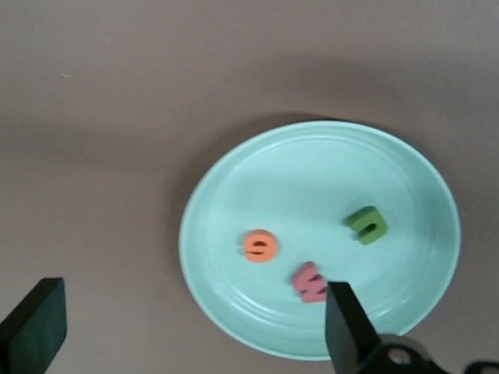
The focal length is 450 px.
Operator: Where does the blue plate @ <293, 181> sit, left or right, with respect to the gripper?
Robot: right
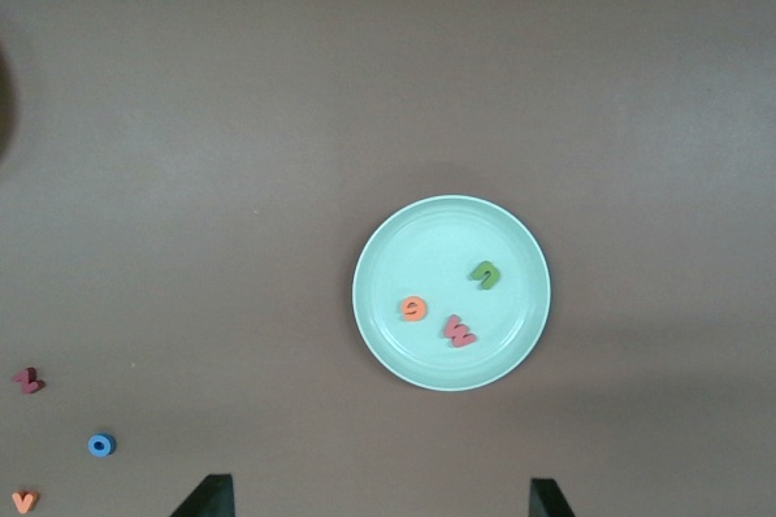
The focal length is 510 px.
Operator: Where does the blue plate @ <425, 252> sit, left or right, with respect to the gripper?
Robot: right
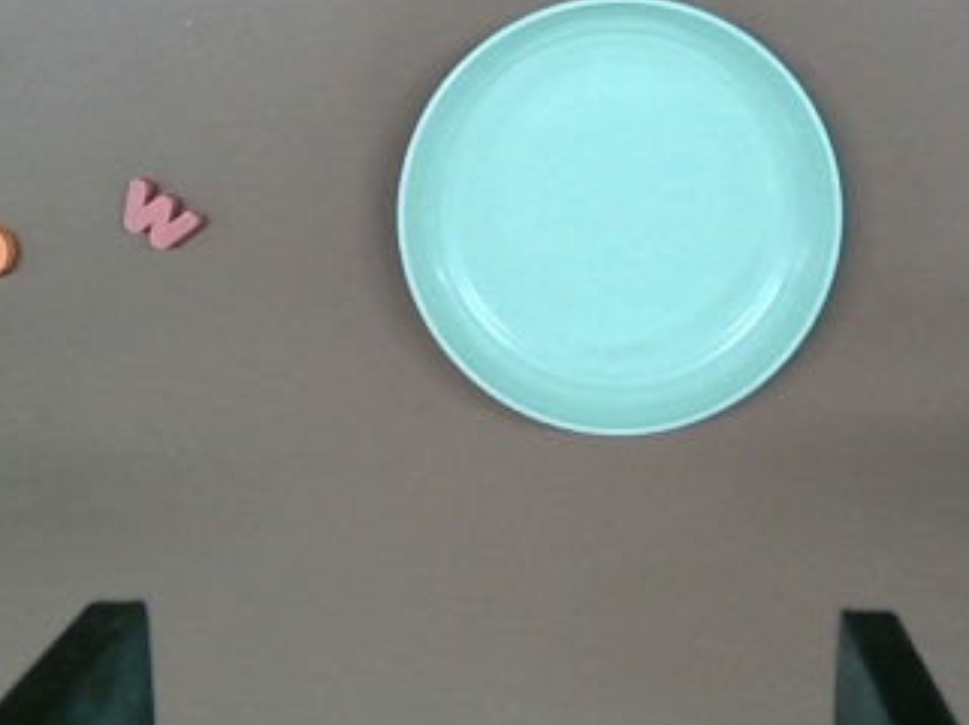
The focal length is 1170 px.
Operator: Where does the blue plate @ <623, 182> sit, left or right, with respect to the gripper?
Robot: right
